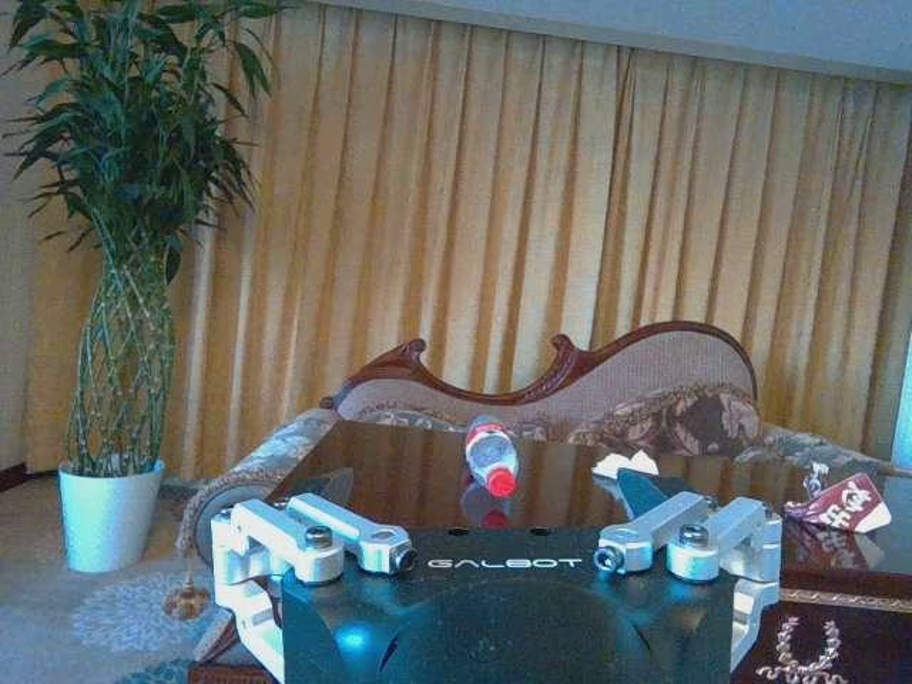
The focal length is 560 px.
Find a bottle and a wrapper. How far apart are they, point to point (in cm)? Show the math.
Bottle: pixel (493, 452), depth ≈ 70.9 cm
Wrapper: pixel (841, 506), depth ≈ 70.2 cm
Offset in the image plane ≈ 44.3 cm
Depth offset = 70.9 - 70.2 = 0.7 cm
Total distance = √(offset in the image plane² + depth offset²) = √(44.3² + 0.7²) = 44.3 cm
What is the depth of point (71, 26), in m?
2.110
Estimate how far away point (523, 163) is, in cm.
266.9
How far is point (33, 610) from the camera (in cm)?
168.9
